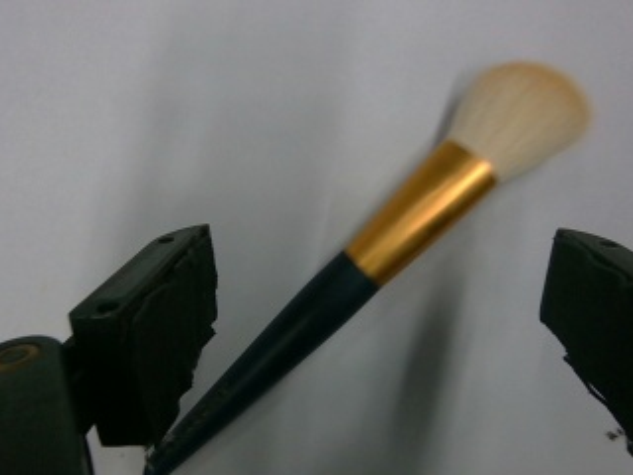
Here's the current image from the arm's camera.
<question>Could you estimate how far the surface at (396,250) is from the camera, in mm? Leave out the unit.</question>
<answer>129</answer>
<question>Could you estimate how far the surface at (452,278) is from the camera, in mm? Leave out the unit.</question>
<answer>139</answer>
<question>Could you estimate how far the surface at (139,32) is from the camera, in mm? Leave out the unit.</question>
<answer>152</answer>
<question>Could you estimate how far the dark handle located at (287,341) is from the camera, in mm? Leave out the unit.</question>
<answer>136</answer>
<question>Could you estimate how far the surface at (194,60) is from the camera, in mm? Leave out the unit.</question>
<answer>149</answer>
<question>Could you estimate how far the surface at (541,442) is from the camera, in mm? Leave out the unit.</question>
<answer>134</answer>
